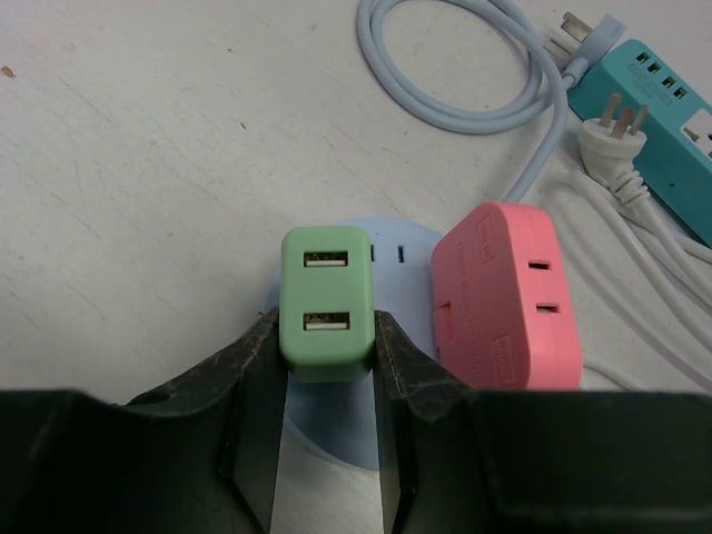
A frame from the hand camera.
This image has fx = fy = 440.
Input: To grasp the plug located at (x=327, y=330), what opening width is needed? Tell me briefly.
Output: The width of the plug located at (x=327, y=330) is 25mm.
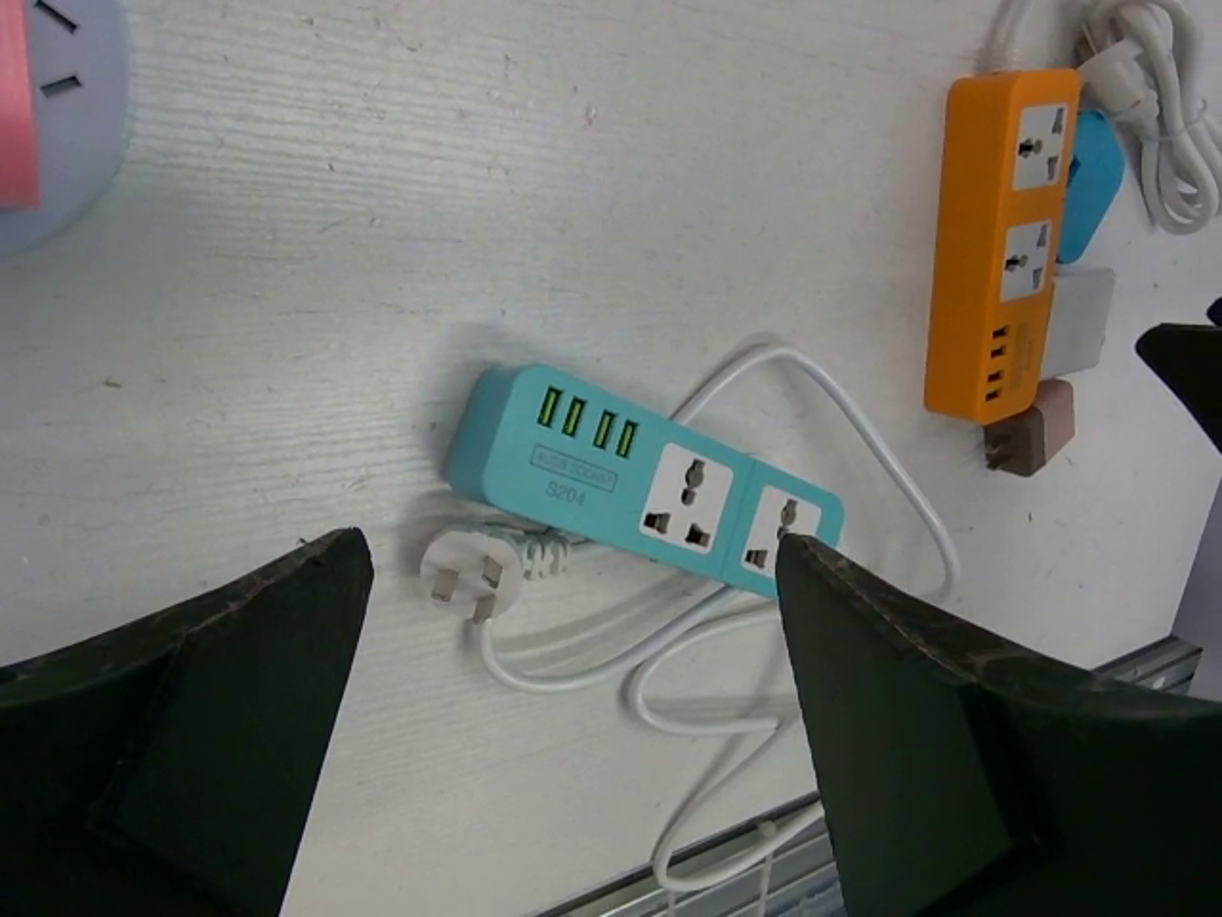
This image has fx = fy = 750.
Input: To grasp the orange plastic power strip located at (x=1012, y=123), what opening width is needed? Tell me briefly.
Output: The width of the orange plastic power strip located at (x=1012, y=123) is 57mm.
